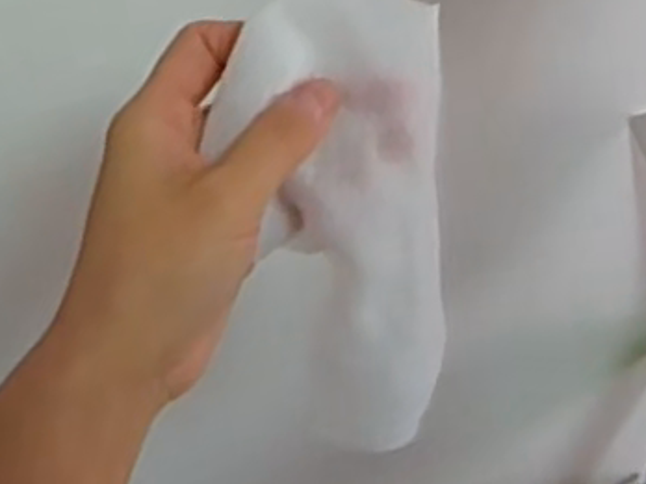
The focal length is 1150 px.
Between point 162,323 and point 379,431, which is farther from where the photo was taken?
point 379,431

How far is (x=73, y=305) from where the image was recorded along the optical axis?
13.72 inches

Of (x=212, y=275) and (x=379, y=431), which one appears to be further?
(x=379, y=431)

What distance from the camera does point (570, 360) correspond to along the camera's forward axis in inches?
35.33

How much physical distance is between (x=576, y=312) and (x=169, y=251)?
1.866 feet

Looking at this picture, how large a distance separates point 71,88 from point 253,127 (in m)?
0.242

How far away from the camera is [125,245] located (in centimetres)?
34.3

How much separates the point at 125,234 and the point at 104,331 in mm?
30

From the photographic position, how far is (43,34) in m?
0.554

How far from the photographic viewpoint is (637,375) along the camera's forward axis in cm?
88.3

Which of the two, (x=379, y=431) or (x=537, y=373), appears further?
(x=537, y=373)

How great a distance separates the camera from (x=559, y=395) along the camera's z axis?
36.31 inches

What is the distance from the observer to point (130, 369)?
344 millimetres

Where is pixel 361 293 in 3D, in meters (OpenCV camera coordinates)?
(0.012, 0.017, 0.385)

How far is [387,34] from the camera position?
0.360 meters

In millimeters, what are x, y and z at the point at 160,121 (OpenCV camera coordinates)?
(-50, -37, 356)

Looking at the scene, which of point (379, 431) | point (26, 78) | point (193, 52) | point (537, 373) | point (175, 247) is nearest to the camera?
point (175, 247)

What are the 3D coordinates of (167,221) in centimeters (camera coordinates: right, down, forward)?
(-4.5, -0.6, 33.3)

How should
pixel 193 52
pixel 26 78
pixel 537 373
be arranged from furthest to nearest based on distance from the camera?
1. pixel 537 373
2. pixel 26 78
3. pixel 193 52

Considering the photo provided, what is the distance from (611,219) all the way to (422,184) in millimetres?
421

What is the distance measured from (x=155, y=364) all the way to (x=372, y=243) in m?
0.081

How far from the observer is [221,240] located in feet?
1.115

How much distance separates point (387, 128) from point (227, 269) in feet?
0.224
